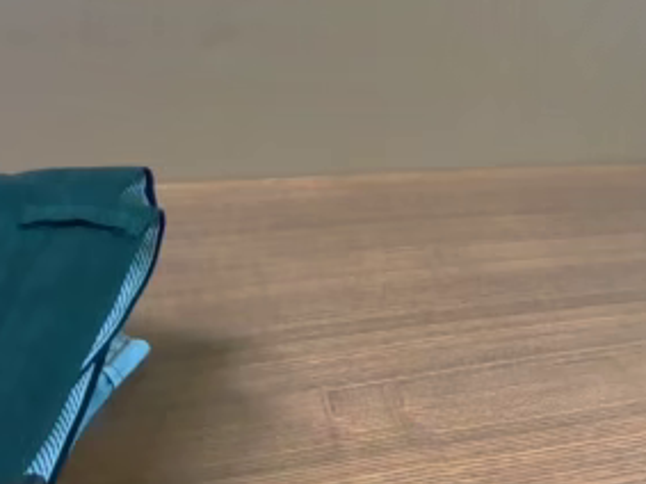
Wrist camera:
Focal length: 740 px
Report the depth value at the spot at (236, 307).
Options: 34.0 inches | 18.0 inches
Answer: 18.0 inches
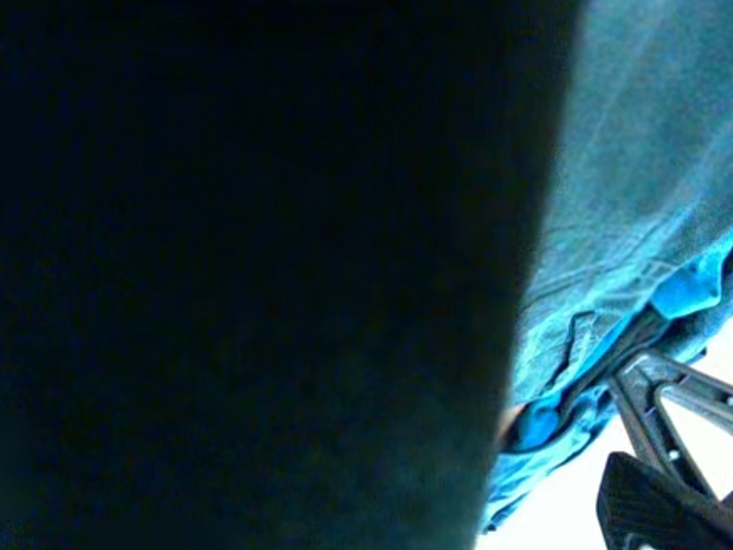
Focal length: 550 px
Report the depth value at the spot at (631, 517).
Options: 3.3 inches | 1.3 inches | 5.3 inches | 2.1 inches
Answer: 3.3 inches
